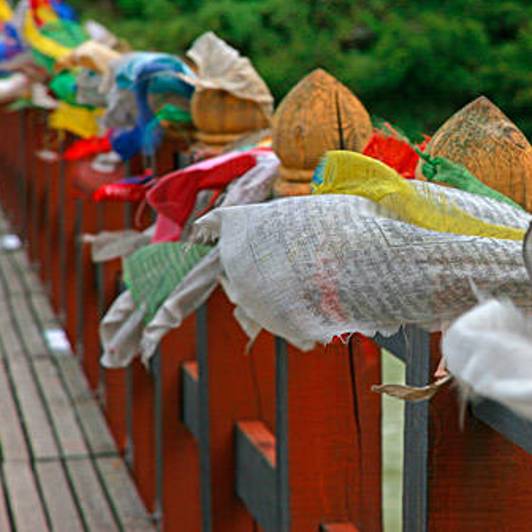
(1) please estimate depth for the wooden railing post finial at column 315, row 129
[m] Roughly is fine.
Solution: 2.08m
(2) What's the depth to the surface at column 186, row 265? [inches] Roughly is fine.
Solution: 94in
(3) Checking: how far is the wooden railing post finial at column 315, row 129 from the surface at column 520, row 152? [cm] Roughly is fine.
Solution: 50cm
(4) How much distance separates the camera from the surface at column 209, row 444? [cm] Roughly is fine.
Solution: 273cm
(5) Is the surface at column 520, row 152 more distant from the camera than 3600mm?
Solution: nope
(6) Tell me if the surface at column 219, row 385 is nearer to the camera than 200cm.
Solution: nope
